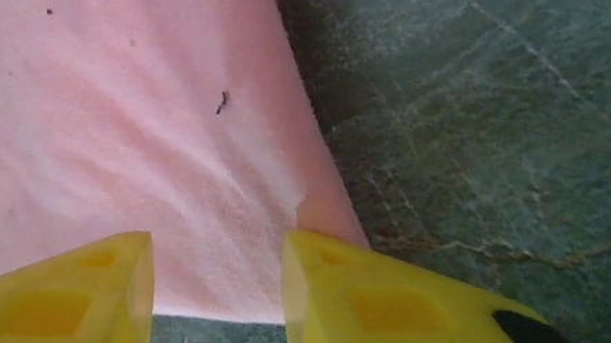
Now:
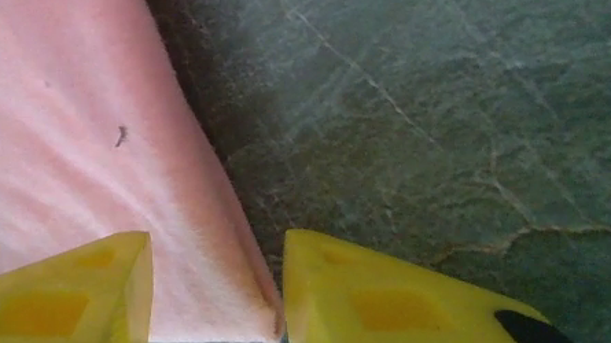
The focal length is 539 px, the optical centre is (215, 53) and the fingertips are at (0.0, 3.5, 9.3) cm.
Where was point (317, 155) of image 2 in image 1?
[449, 129]
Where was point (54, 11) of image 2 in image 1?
out of view
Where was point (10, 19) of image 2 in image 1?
out of view
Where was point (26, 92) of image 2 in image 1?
[104, 51]
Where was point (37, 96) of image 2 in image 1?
[117, 56]
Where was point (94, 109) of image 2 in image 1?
[189, 71]
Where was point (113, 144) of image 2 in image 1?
[211, 111]
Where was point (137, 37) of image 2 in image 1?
out of view
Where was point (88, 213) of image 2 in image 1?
[163, 182]
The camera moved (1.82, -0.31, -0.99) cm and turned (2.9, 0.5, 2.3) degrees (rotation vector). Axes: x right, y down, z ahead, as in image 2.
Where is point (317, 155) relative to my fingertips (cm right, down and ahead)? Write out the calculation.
Same point in image 1: (449, 129)
Lens distortion: small
Without the rotation = (449, 129) rotated by (-2.9, -0.5, -2.3) degrees = (449, 147)
Disparity in x = 449 − 317 = 132 px
Pixels from centre = 449 − 215 = 234 px
Depth = (focal length × move right − pixels from centre × move ahead) / disparity = (539 × 1.82 − 234 × (-0.99)) / 132 = (980.98 − (-231.66)) / 132 = 1212.64 / 132 = 9.2 cm
Right of the camera = (x − centre x) × depth / focal length = (317 − 215) × 9.2 / 539 = 1.7 cm
Down from the camera = (y − centre y) × depth / focal length = (155 − 53) × 9.2 / 539 = 1.7 cm
From the fingertips = (right, down, depth) − fingertips = (1.7, 1.7, 9.2) − (0.0, 3.5, 9.3) = (1.7, -1.8, -0.1) cm
Between the fingers? maybe
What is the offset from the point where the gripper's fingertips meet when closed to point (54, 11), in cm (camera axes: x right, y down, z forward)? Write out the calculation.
Same point in image 1: out of view, so can't triangulate
Depth by eye ≈ 10.7 cm
Right of the camera = (x − centre x) × depth / focal length = (54 − 215) × 10.7 / 539 = -3.2 cm
Down from the camera = (y − centre y) × depth / focal length = (11 − 53) × 10.7 / 539 = -0.8 cm
From the fingertips = (right, down, depth) − fingertips = (-3.2, -0.8, 10.7) − (0.0, 3.5, 9.3) = (-3.2, -4.3, 1.4) cm
Between the fingers? no
